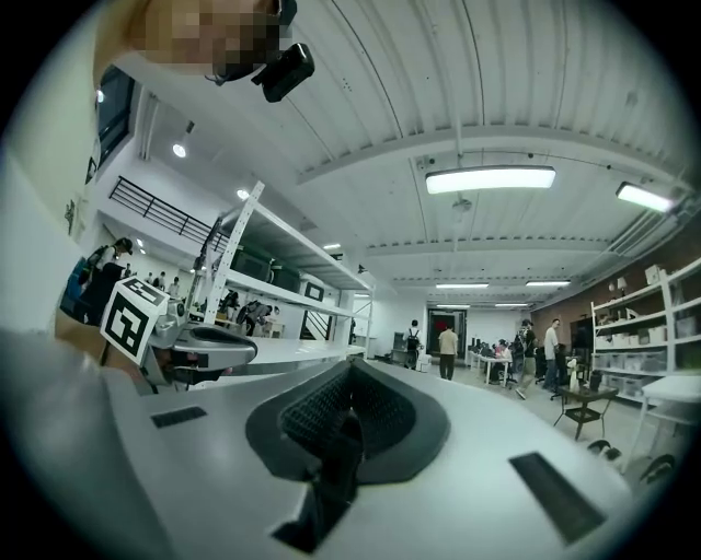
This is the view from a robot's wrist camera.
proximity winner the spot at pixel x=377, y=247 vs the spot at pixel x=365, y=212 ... The spot at pixel x=365, y=212
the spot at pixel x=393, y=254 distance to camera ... 10 ft
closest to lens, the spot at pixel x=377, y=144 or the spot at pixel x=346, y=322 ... The spot at pixel x=377, y=144
